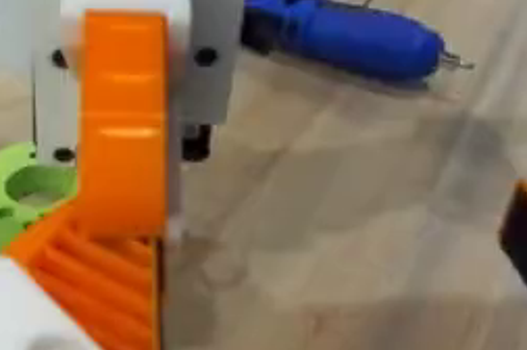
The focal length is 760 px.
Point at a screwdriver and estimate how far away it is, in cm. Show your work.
Position in the image: (365, 40)
Opposite edges: (350, 70), (365, 7)
Span in the image = √((365 − 350)² + (70 − 7)²) = 65 px
Real span ≈ 4.6 cm
Distance = focal length × real span ÷ span in the image = 760 × 4.6 ÷ 65 = 53.8 cm
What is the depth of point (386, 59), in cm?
53.7
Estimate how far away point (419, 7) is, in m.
0.659
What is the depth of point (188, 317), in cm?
37.8
